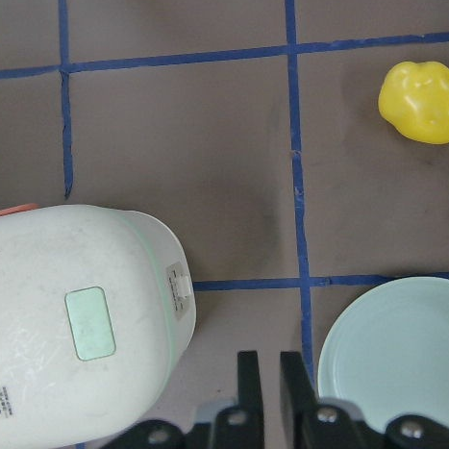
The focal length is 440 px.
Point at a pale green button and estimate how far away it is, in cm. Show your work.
Pixel: (86, 304)
Edge pixels: (83, 290), (97, 357)
Apparent span = √((97 − 83)² + (357 − 290)²) = 68 px
Actual span ≈ 4.4 cm
Depth = focal length × actual span ÷ apparent span = 440 × 4.4 ÷ 68 = 28.5 cm
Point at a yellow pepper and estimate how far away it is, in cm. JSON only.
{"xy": [430, 105], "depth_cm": 40.1}
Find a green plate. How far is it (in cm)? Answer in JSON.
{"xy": [426, 347], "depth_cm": 44.1}
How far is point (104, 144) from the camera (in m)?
0.477
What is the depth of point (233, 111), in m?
0.465
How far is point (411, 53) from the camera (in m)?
0.449
